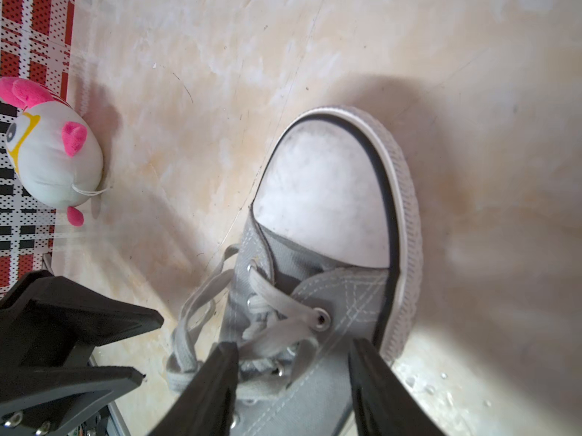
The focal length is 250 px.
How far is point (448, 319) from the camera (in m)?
0.110
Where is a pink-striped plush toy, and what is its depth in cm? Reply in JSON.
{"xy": [54, 151], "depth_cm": 28.6}
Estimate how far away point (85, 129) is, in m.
0.292
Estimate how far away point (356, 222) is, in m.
0.098
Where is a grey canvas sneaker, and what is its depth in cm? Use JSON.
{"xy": [323, 279], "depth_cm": 10.2}
